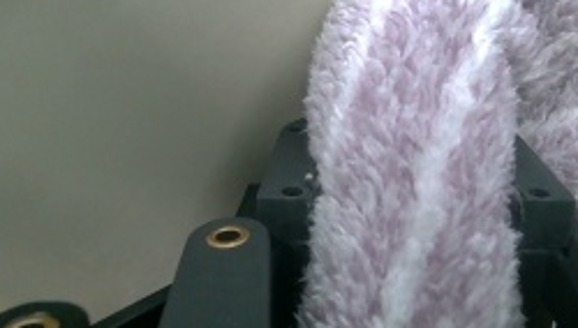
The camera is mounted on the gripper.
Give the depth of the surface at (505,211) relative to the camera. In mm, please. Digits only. 68
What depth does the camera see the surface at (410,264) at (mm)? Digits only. 65
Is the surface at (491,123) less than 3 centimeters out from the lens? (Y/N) N
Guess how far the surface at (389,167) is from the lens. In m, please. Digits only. 0.068
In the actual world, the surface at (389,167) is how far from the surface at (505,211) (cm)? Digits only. 1.8
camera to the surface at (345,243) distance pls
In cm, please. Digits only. 6.9
